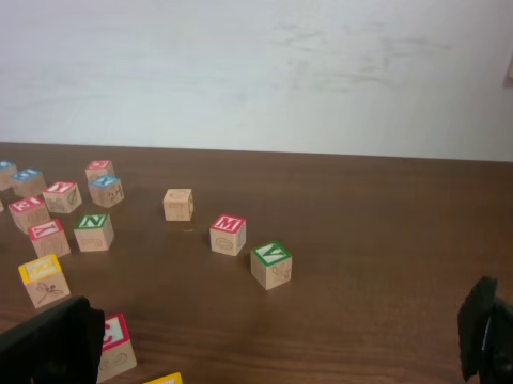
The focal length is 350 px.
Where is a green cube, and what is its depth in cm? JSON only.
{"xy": [271, 265], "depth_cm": 32.0}
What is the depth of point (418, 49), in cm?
52.6
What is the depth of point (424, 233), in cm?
41.6
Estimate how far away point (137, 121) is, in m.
0.619
